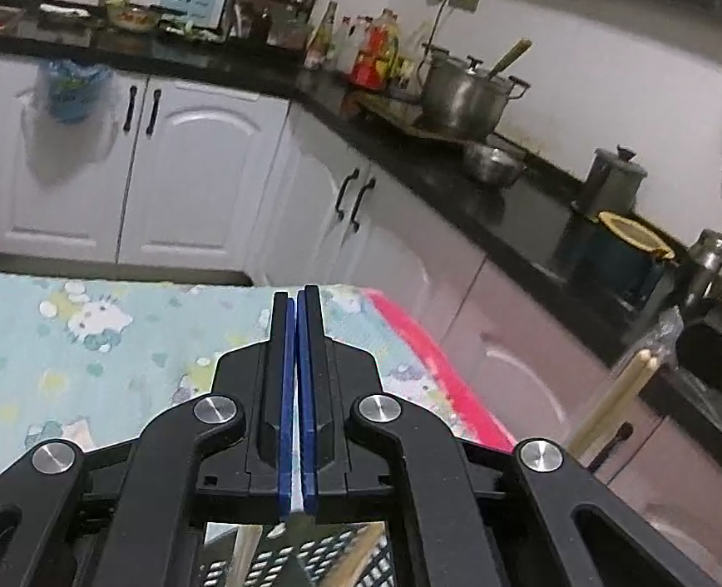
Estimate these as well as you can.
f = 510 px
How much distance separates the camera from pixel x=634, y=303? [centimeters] 71.1cm from the camera.
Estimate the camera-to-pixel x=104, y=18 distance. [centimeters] 132.1cm from the camera.
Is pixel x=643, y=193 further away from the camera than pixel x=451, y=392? yep
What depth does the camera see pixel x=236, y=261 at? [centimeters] I'd estimate 160.6cm.
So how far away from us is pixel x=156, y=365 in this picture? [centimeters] Looks like 53.7cm.
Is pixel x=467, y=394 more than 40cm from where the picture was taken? yep
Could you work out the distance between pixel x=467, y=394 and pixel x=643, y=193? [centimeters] 75.9cm
